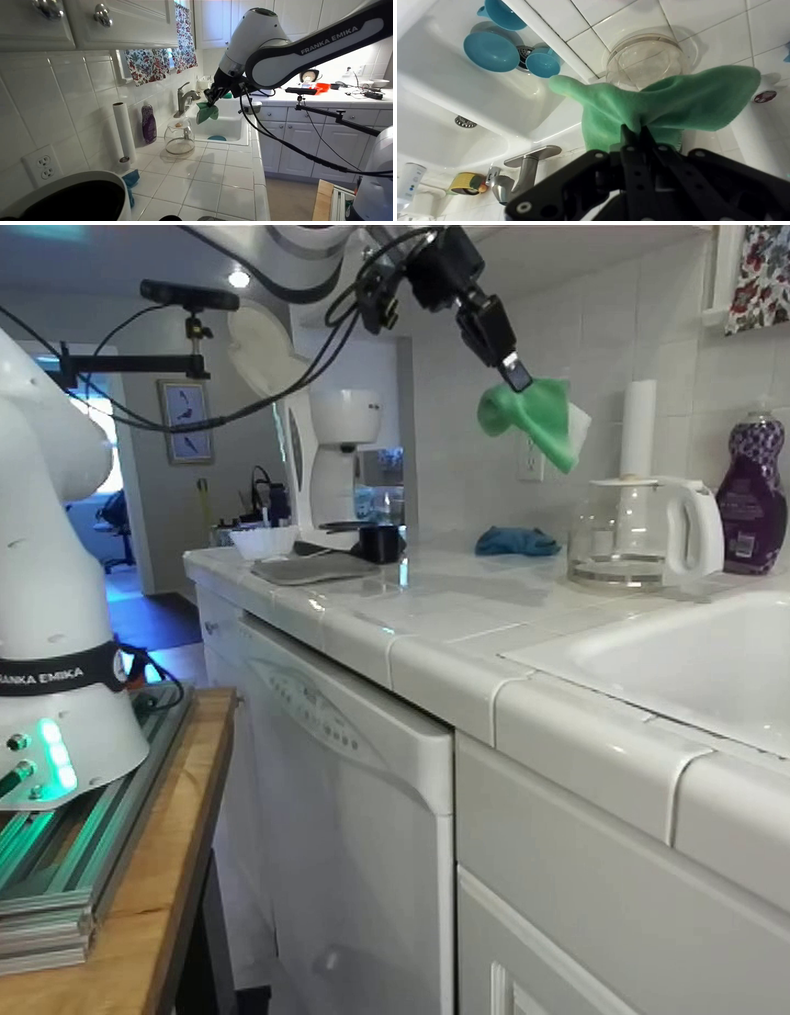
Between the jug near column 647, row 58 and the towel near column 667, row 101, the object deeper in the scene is the jug.
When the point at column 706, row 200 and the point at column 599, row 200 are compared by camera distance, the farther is the point at column 599, row 200.
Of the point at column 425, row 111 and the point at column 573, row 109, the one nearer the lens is the point at column 573, row 109.
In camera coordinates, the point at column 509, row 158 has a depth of 82.3 cm.
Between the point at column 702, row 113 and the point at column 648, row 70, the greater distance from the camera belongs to the point at column 648, row 70.
